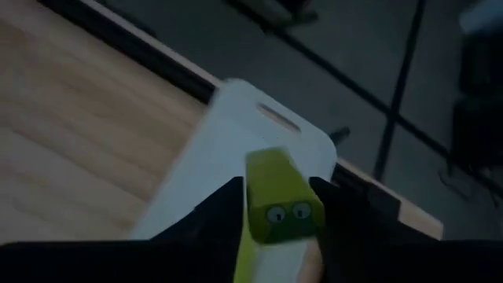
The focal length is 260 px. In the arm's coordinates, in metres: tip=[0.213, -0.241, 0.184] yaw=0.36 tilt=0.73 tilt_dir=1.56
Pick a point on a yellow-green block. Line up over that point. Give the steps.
Yellow-green block: at (277, 200)
Going straight down, the gripper lands at: (278, 186)
Gap right in the image ≈ -0.010 m
Gap up in the image ≈ -0.008 m
Image right, in the arm's axes = (cos(yaw), sin(yaw)) = (cos(0.36), sin(0.36)) = (0.936, 0.352)
Image up, in the arm's axes = (-sin(yaw), cos(yaw)) = (-0.352, 0.936)
Move = gap right × image right + gap up × image up = -0.010 × (0.936, 0.352) + (-0.008) × (-0.352, 0.936) = (-0.007, -0.011) m
Goal = tip + move = (0.213, -0.241) + (-0.007, -0.011) = (0.206, -0.252) m
Length of the move = √((-0.007)² + (-0.011)²) = 0.013 m
Lined up already (within 0.02 m)? 0.013 < 0.02, so yes
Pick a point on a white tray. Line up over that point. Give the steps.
White tray: at (235, 134)
Going straight down, the gripper lands at: (278, 186)
Gap right in the image ≈ 0.016 m (measured in the arm's xy plane; from this camera angle, the point appears left of the landing spot)
Gap up in the image ≈ 0.074 m
Image right, in the arm's axes = (cos(yaw), sin(yaw)) = (cos(0.36), sin(0.36)) = (0.936, 0.352)
Image up, in the arm's axes = (-sin(yaw), cos(yaw)) = (-0.352, 0.936)
Move = gap right × image right + gap up × image up = 0.016 × (0.936, 0.352) + 0.074 × (-0.352, 0.936) = (-0.011, 0.075) m
Goal = tip + move = (0.213, -0.241) + (-0.011, 0.075) = (0.202, -0.166) m
Length of the move = √((-0.011)² + 0.075²) = 0.076 m
Lined up already (within 0.02 m)? 0.076 ≥ 0.02, so no
